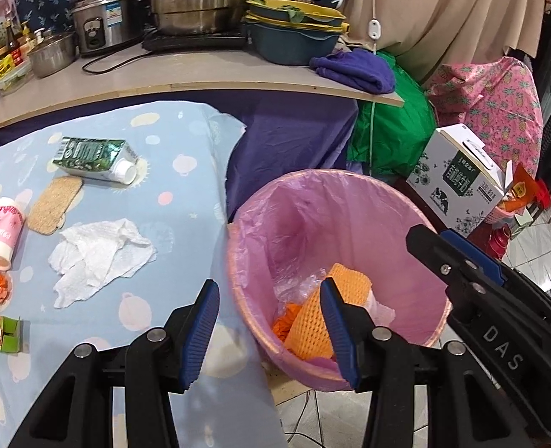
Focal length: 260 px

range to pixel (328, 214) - 35.4 centimeters
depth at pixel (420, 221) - 29.4 centimeters
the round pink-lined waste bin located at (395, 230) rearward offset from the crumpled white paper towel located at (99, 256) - 9.2 centimeters
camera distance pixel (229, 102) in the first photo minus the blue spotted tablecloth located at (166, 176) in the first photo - 23.5 centimeters
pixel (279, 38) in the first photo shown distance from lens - 45.6 centimeters
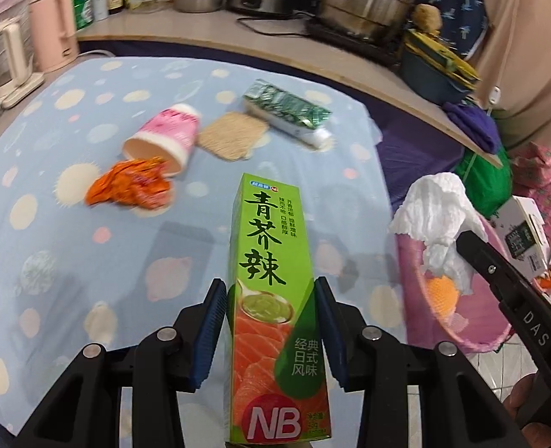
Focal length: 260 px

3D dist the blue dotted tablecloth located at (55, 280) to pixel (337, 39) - 78.7 centimeters
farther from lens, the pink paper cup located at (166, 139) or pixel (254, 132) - pixel (254, 132)
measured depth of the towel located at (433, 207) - 15.5 centimeters
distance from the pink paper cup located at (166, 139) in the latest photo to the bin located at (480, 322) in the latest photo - 52.3 centimeters
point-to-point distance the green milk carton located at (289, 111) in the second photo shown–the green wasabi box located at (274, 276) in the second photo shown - 28.3 centimeters
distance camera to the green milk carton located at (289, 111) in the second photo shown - 33.5 centimeters
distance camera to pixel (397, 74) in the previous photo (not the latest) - 74.9 centimeters
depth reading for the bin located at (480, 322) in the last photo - 30.8 centimeters
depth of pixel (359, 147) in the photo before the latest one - 71.0 centimeters
